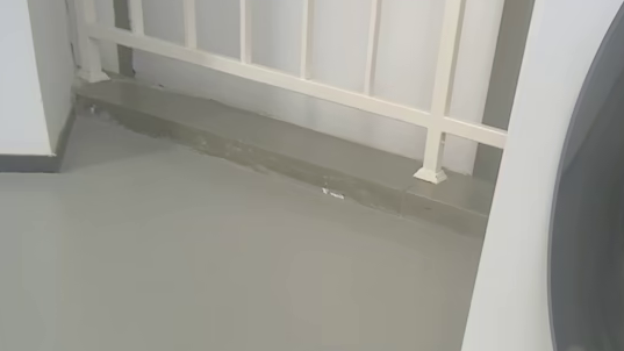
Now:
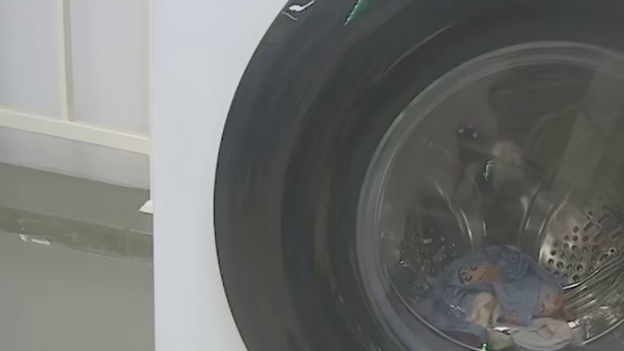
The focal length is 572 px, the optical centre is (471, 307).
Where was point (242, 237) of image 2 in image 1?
[575, 187]
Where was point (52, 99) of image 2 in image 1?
[359, 75]
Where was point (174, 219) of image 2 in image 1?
[516, 169]
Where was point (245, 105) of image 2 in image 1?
[602, 75]
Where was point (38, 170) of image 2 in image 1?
[335, 136]
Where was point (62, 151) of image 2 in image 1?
[356, 121]
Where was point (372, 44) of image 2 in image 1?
out of view
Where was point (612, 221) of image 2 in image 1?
out of view
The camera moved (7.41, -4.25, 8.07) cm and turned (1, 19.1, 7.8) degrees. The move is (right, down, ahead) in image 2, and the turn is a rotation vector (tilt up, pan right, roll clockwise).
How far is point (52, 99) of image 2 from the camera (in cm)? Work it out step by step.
Match in image 1: (359, 75)
Lens distortion: too large to triangulate
Depth ≈ 118.6 cm
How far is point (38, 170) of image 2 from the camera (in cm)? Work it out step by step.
Match in image 1: (335, 136)
Lens distortion: too large to triangulate
Depth ≈ 133.5 cm
